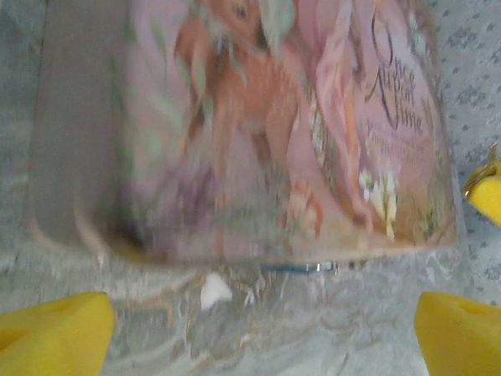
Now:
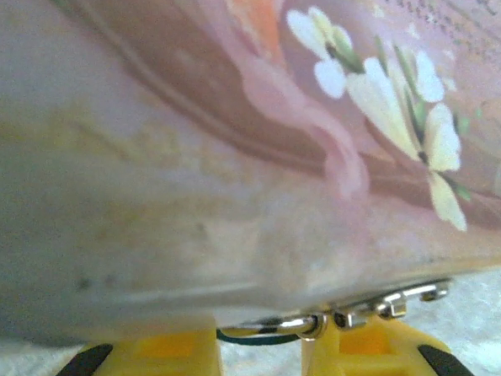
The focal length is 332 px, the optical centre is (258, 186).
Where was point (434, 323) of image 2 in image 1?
[394, 330]
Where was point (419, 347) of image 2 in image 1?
on the gripper
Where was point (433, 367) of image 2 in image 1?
on the gripper
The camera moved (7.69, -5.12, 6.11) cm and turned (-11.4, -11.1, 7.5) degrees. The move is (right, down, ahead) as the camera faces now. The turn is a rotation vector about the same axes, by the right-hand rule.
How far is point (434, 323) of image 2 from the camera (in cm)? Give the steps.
In image 1: (394, 330)
Lens distortion: small
Corrected for the turn = (394, 330) rotated by (11.4, 11.1, -7.5) degrees = (480, 244)
Parallax in y = 244 - 323 = -79 px
Pixels from centre = 244 - 186 = 58 px
Depth = (focal length × move down - pixels from centre × move ahead) / parallax = (332 × (-5.12) - 58 × 6.11) / (-79) = (-1699.84 - 354.38) / (-79) = -2054.22 / (-79) = 26.0 cm
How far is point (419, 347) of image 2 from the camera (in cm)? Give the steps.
In image 1: it moves with the camera, so can't triangulate
Depth ≈ 6.2 cm
